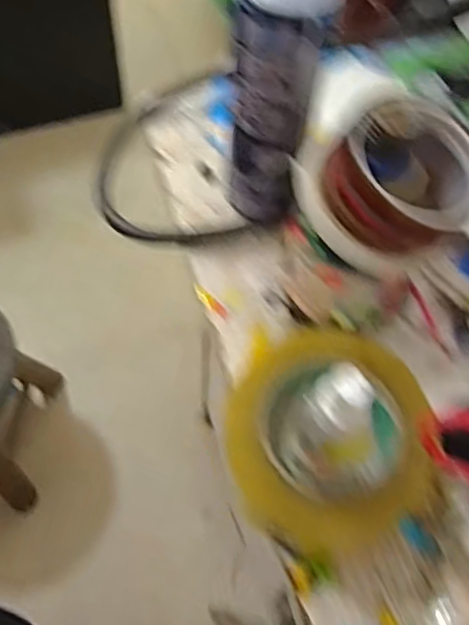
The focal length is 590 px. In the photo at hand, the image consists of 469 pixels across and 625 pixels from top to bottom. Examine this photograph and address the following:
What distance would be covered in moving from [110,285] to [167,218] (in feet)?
2.852

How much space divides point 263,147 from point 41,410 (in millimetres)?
866

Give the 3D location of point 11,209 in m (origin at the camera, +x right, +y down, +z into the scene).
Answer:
(-0.583, -0.278, 1.512)

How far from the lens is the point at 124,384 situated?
1.328 meters

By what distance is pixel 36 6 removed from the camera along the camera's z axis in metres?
1.326

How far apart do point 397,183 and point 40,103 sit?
4.561 ft

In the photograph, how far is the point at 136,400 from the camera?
1321mm

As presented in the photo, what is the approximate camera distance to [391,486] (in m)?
0.362

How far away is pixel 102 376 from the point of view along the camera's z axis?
1329 millimetres

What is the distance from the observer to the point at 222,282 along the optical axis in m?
0.468

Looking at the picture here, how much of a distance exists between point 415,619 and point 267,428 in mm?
124

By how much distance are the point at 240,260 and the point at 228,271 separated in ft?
0.042

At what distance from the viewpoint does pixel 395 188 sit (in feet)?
1.045

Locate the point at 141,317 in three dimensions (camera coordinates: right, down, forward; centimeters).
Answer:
(-20.6, 0.1, 132.3)

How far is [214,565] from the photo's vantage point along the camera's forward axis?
1.053m

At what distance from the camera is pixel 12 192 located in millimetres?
1509

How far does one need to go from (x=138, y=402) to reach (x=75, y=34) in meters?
0.916

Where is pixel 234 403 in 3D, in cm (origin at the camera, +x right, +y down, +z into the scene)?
(0.0, 5.1, 37.2)
